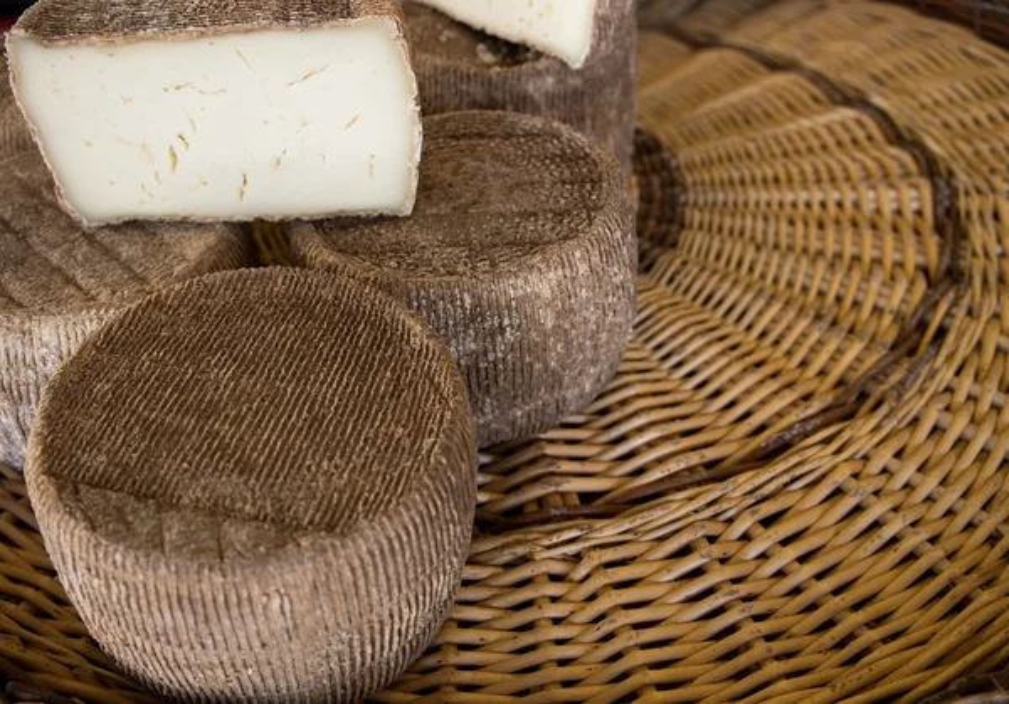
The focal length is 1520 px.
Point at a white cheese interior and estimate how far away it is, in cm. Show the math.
Pixel: (229, 123)
Edge pixels: (27, 116), (417, 126)
Size in pixels = √((417 - 27)² + (126 - 116)²) = 390 px
True size ≈ 15.5 cm
Depth = focal length × true size / size in pixels = 1520 × 15.5 / 390 = 60.4 cm
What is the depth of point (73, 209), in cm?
62.5
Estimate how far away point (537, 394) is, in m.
0.621
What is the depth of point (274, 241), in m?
0.737
